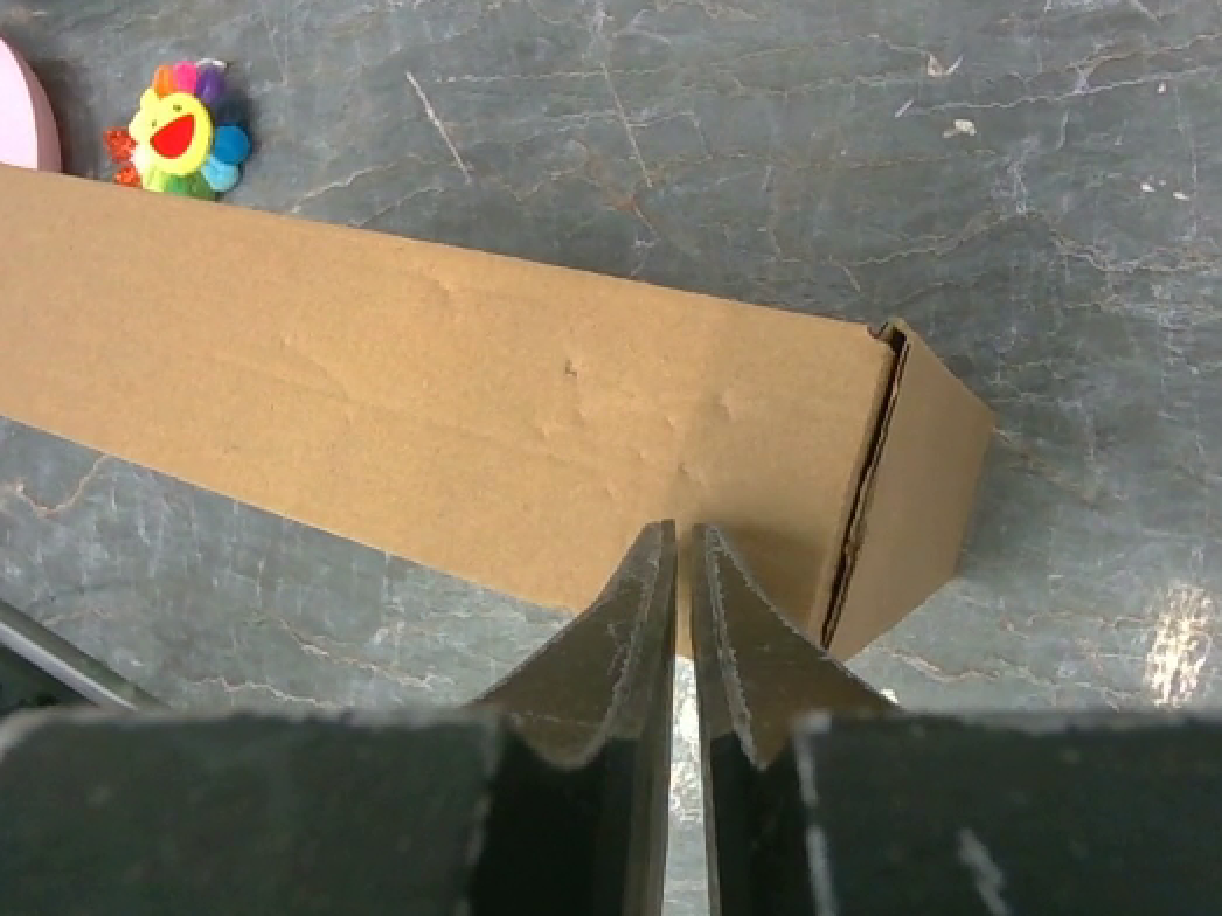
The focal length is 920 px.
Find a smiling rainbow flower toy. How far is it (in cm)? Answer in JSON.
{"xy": [183, 146], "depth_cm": 45.1}
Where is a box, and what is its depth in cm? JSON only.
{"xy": [484, 417], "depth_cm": 17.1}
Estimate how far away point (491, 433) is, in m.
0.170
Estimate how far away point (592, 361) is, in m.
0.166
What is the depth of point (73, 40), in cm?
51.6
